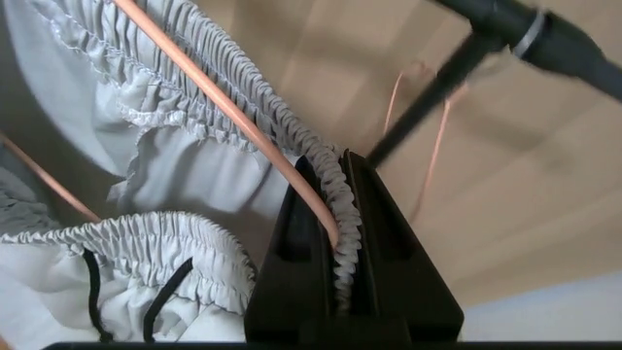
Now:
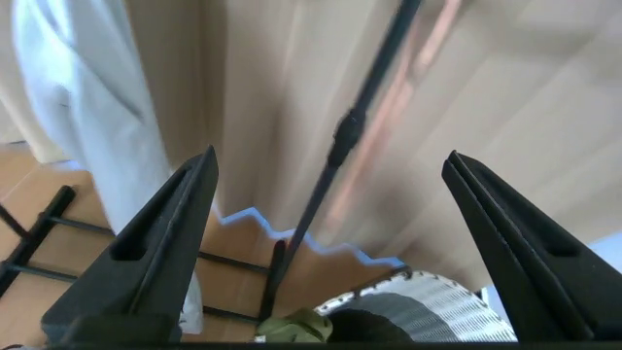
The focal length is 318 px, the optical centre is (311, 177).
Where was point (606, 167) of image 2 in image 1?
[547, 227]
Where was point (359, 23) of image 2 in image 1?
[345, 82]
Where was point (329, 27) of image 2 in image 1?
[318, 81]
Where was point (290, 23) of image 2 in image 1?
[281, 73]
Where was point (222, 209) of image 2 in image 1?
hidden
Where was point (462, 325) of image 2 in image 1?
out of view
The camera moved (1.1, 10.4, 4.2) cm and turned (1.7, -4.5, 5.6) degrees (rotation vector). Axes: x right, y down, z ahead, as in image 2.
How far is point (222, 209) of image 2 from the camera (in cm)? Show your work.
Same point in image 1: hidden, so can't triangulate
Depth by eye ~ 109.5 cm
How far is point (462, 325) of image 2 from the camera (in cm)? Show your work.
Same point in image 1: out of view, so can't triangulate
Depth by eye ~ 73.6 cm
